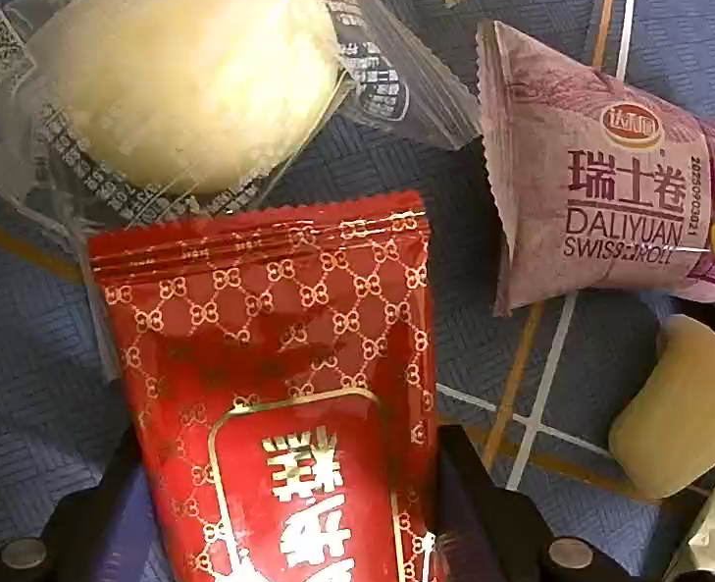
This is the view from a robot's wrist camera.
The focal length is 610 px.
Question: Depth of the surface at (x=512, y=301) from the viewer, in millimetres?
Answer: 127 mm

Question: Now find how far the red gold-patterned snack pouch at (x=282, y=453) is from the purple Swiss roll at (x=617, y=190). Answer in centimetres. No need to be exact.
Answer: 9 cm

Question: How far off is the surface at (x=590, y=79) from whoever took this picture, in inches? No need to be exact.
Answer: 5 in

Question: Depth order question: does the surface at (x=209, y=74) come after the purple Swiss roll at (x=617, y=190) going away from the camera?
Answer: No

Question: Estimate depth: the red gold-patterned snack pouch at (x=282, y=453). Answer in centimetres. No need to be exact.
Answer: 10 cm

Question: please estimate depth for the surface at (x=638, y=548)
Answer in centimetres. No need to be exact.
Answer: 15 cm

